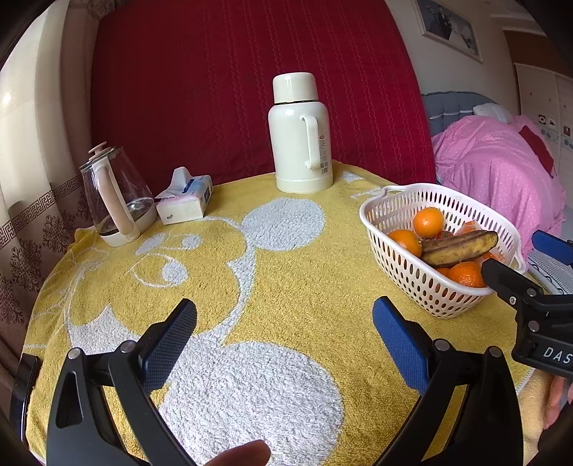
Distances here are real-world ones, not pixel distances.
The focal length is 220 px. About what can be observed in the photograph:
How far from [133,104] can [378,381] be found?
121.2 centimetres

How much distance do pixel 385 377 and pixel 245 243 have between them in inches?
9.58

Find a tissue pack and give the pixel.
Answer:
(186, 197)

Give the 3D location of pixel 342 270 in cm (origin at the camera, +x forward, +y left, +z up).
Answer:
(24.4, -6.7, -3.8)

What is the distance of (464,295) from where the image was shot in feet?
0.374

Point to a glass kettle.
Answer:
(114,193)

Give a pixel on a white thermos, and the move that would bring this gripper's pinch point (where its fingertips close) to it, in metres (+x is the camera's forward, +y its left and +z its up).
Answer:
(299, 136), offset (0.248, -0.028, 0.221)

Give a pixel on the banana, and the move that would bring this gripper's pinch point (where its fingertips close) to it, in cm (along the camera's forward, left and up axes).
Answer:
(458,247), offset (2.5, -16.0, 2.5)

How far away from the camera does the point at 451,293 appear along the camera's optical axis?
12.2cm

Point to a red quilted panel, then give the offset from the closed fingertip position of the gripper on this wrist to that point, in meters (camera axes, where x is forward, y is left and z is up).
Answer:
(250, 72), offset (0.638, 0.149, 0.761)

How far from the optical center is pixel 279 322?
0.197 metres

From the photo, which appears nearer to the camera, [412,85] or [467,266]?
[467,266]

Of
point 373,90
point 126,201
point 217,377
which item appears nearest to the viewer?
point 217,377

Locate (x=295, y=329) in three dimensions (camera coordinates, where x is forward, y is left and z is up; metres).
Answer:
(0.188, -0.010, -0.085)

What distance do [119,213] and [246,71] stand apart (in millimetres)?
841

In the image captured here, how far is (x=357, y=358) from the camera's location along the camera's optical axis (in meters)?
0.153

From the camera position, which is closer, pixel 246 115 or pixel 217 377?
pixel 217 377

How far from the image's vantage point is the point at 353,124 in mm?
895

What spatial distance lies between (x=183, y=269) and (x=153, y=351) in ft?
0.778

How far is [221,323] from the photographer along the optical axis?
0.201 m

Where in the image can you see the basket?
(404, 261)

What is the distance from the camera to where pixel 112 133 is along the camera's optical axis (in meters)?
0.730

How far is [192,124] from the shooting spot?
0.801m
